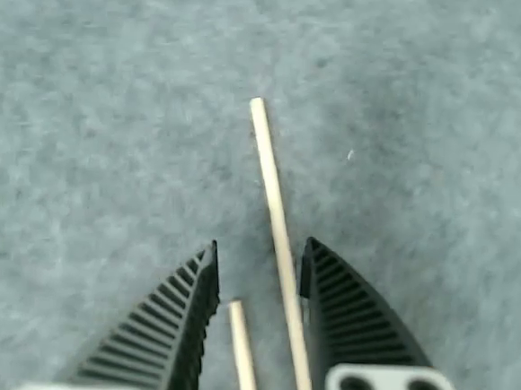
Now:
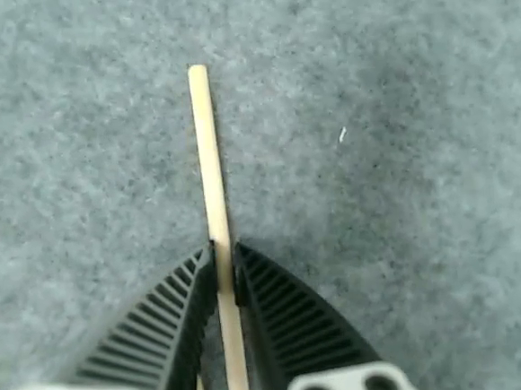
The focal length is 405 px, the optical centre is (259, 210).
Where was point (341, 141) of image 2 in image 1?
[349, 159]
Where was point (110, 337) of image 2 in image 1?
on the gripper
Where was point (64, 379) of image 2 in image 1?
on the gripper
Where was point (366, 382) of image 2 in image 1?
on the gripper
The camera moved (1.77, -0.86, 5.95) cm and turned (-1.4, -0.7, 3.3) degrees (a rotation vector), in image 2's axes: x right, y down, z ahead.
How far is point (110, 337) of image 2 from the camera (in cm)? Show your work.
Same point in image 1: it moves with the camera, so can't triangulate
Depth ≈ 9.1 cm
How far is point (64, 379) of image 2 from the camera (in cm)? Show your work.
Same point in image 1: it moves with the camera, so can't triangulate
Depth ≈ 8.1 cm
